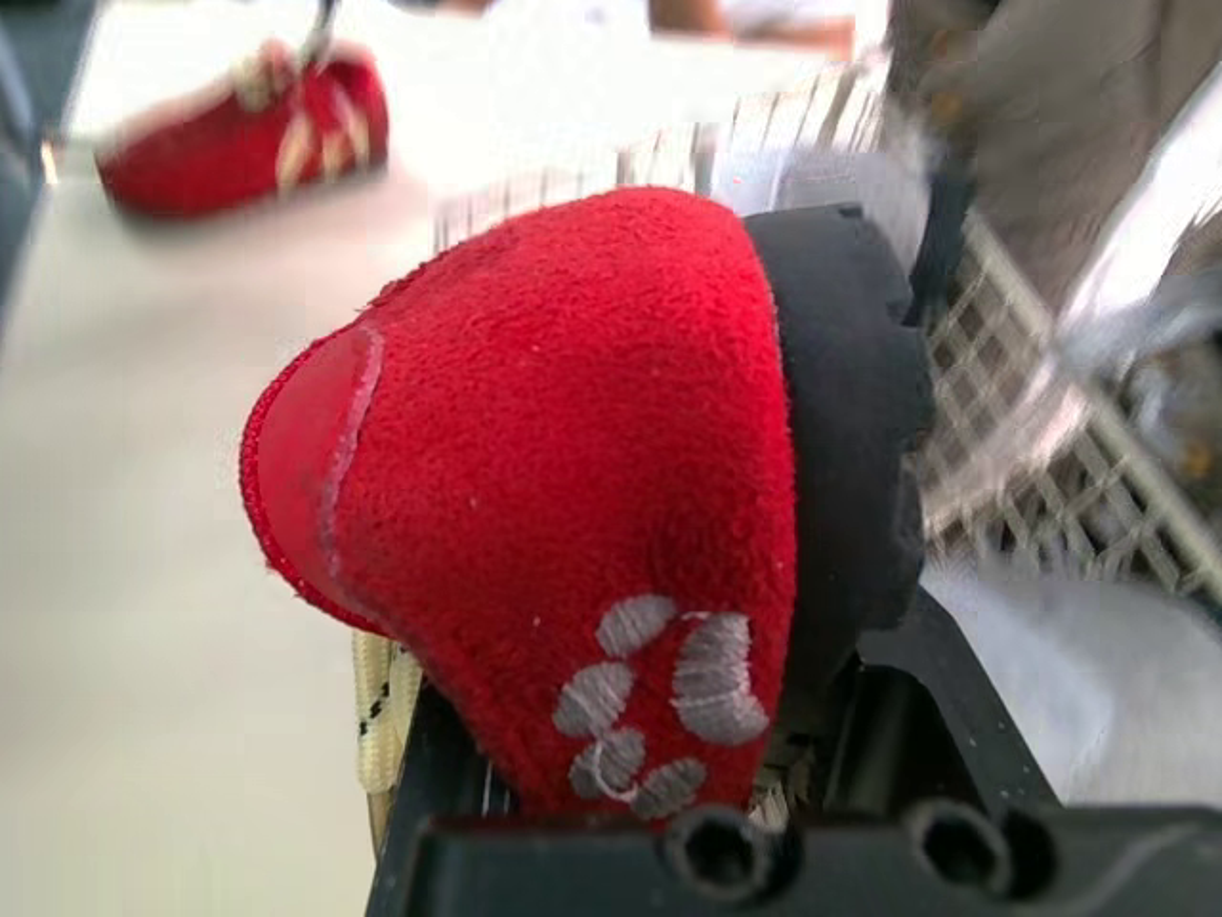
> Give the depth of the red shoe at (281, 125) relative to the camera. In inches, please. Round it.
16 inches
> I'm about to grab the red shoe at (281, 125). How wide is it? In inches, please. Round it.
3 inches
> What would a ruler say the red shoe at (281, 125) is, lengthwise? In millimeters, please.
156 millimeters
